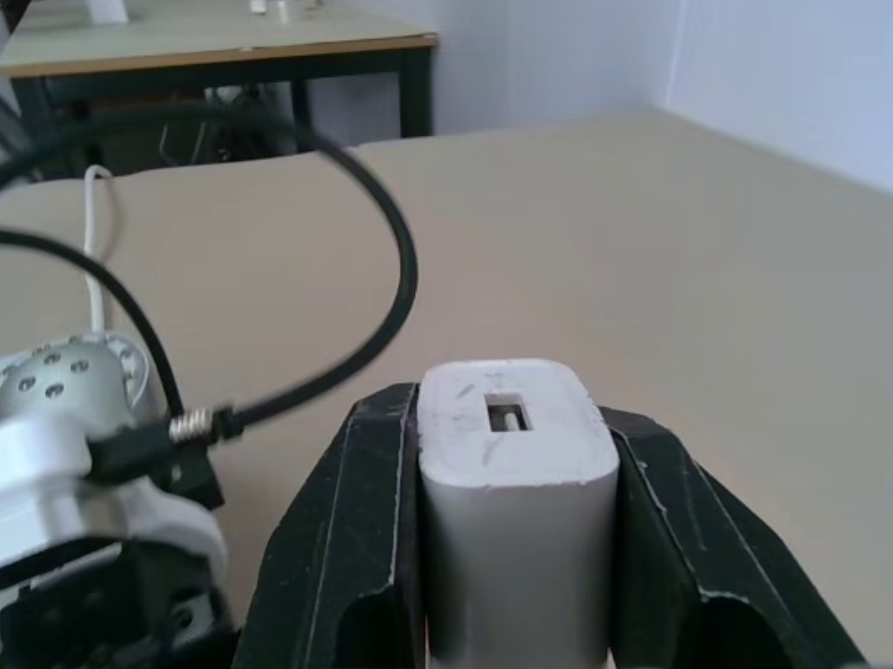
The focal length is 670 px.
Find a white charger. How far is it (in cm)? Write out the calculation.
Location: (518, 459)
Edges: (429, 547), (611, 547)
Span in the image = 611 - 429 = 182 px
Actual span ≈ 2.0 cm
Depth = focal length * actual span / span in the image = 670 * 2.0 / 182 = 7.4 cm
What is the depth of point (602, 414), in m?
0.08
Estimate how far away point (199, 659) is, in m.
0.18
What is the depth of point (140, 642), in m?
0.16
